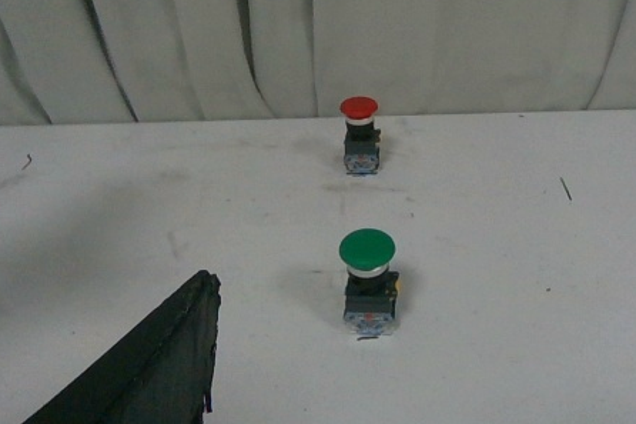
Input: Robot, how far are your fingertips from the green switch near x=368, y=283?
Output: 29.2 cm
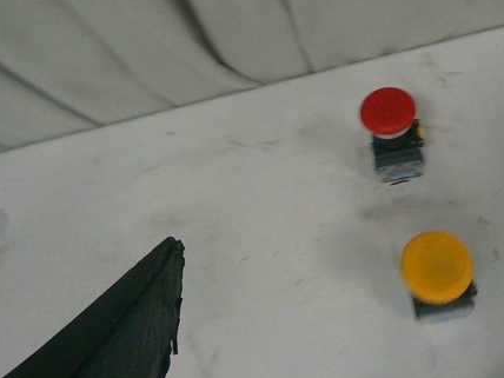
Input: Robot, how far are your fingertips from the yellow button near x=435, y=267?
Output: 16.2 cm
